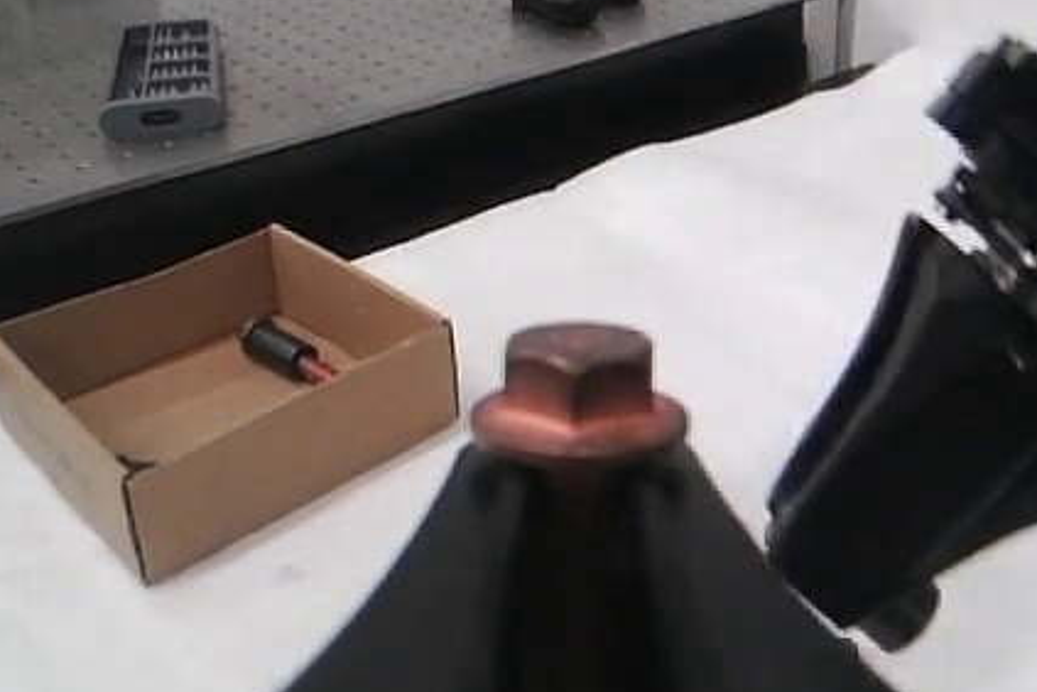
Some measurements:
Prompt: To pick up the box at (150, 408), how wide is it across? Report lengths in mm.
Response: 170 mm

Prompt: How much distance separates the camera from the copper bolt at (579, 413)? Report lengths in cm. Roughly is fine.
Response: 10 cm

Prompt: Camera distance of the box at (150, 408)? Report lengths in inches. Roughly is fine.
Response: 21 in

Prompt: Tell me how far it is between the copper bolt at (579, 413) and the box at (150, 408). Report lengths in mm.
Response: 476 mm

